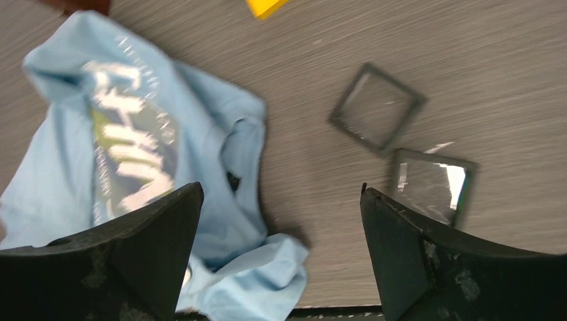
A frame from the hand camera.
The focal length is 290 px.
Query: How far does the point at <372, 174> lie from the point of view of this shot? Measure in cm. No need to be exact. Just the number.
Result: 30
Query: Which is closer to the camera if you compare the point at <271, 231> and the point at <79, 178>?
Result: point at <271, 231>
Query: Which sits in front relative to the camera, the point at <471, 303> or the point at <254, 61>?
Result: point at <471, 303>
